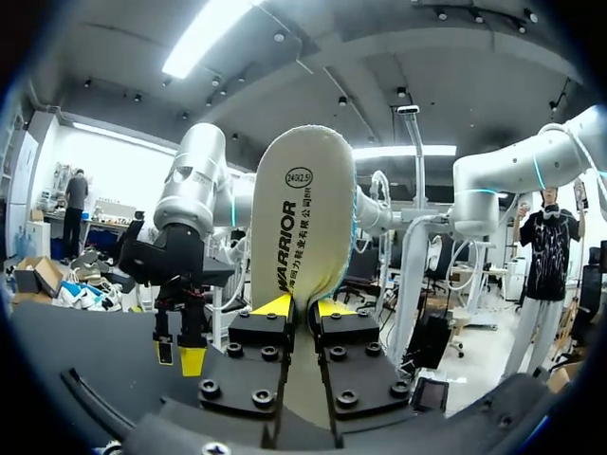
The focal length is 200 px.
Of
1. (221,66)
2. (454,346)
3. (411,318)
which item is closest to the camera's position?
(411,318)

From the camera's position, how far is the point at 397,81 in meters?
2.070

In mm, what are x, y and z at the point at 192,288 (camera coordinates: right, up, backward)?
(-140, -82, -211)

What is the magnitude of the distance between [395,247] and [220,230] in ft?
4.534

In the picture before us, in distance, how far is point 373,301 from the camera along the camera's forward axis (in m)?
2.961

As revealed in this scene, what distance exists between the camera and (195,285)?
217mm

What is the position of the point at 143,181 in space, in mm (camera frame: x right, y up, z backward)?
(-3568, 912, -3303)

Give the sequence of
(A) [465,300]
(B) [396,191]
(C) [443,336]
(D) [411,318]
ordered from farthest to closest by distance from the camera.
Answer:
1. (B) [396,191]
2. (A) [465,300]
3. (C) [443,336]
4. (D) [411,318]

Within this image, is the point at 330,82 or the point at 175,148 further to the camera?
the point at 175,148

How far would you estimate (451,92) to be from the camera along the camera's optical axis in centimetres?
182.6

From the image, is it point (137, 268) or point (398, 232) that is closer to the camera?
point (137, 268)

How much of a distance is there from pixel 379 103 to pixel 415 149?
2.489 meters

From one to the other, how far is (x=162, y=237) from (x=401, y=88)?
3190 millimetres

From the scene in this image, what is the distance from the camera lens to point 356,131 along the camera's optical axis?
360.2 cm

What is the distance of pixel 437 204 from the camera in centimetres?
406.4

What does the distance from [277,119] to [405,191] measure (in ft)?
12.179

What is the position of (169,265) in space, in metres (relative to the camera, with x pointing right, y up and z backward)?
(-0.161, -0.051, -0.194)

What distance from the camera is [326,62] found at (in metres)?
1.785

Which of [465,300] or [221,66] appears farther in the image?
[465,300]

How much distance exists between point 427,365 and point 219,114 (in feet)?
14.339

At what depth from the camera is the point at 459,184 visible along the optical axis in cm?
35.6

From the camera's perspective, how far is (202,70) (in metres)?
2.129

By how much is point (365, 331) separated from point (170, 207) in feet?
0.880
